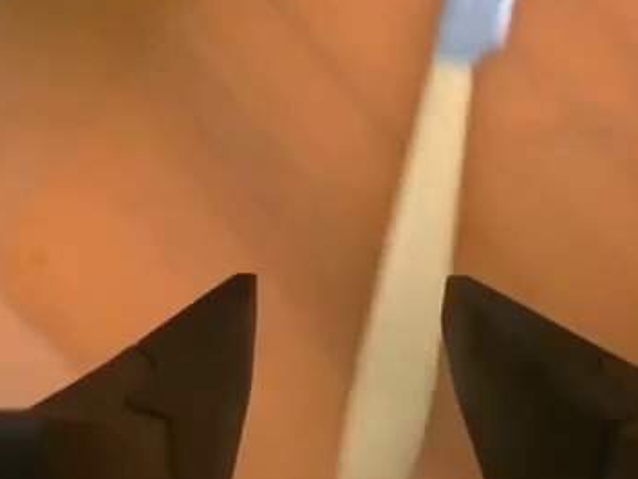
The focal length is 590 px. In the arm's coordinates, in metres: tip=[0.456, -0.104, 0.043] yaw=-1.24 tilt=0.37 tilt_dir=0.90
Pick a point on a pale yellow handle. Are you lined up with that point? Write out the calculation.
Pale yellow handle: at (412, 304)
Spot straight below the gripper: (380, 263)
Gap right in the image ≈ 0.008 m
Gap up in the image ≈ -0.010 m
Image right, in the arm's axes = (cos(yaw), sin(yaw)) = (cos(-1.24), sin(-1.24)) = (0.325, -0.946)
Image up, in the arm's axes = (-sin(yaw), cos(yaw)) = (0.946, 0.325)
Move = gap right × image right + gap up × image up = 0.008 × (0.325, -0.946) + (-0.010) × (0.946, 0.325) = (-0.007, -0.011) m
Target = tip + move = (0.456, -0.104) + (-0.007, -0.011) = (0.449, -0.115) m
Length of the move = √((-0.007)² + (-0.011)²) = 0.013 m
Lined up (within 0.02 m)? 0.013 < 0.02, so yes
